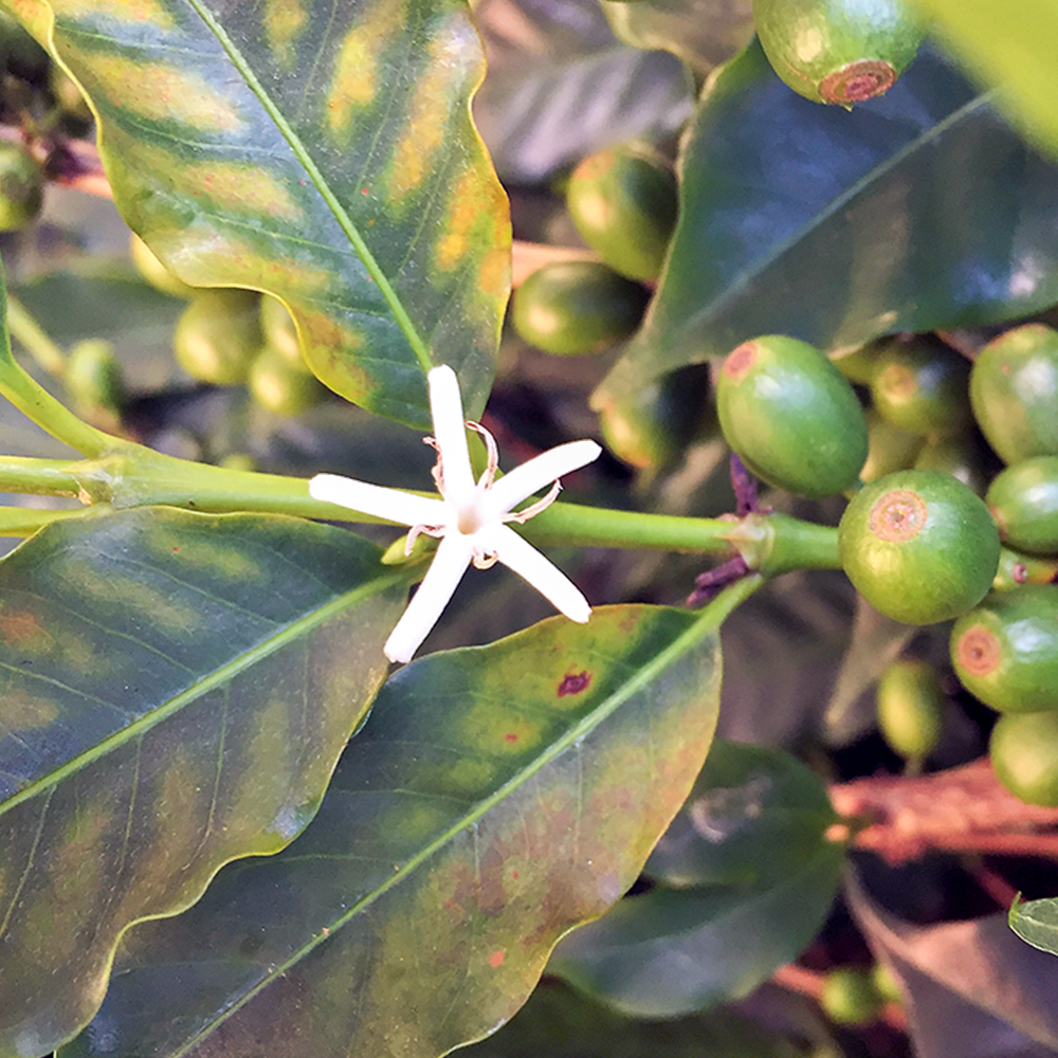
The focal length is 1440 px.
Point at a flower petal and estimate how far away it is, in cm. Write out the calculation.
Location: (451, 434)
Endpoints: (440, 366), (461, 505)
Span in the image = √((461 − 440)² + (505 − 366)²) = 141 px
Physical span ≈ 1.2 cm
Distance from the camera = focal length × physical span ÷ span in the image = 1440 × 1.2 ÷ 141 = 12.3 cm
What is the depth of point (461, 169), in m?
0.133
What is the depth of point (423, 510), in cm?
12.0
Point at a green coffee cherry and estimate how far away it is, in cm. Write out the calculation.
Location: (918, 546)
Endpoints: (844, 512), (990, 580)
Span in the image = √((990 − 844)² + (580 − 512)²) = 161 px
Physical span ≈ 1.4 cm
Distance from the camera = focal length × physical span ÷ span in the image = 1440 × 1.4 ÷ 161 = 12.5 cm
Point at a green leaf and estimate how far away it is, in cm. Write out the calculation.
Location: (726, 895)
Endpoints: (614, 1005), (819, 783)
Span in the image = √((819 − 614)² + (1005 − 783)²) = 302 px
Physical span ≈ 4.0 cm
Distance from the camera = focal length × physical span ÷ span in the image = 1440 × 4.0 ÷ 302 = 19.1 cm
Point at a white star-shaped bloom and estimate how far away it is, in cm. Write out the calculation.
Location: (466, 516)
Endpoints: (427, 375), (573, 620)
Span in the image = √((573 − 427)² + (620 − 375)²) = 285 px
Physical span ≈ 2.4 cm
Distance from the camera = focal length × physical span ÷ span in the image = 1440 × 2.4 ÷ 285 = 12.1 cm
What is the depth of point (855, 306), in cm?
14.9
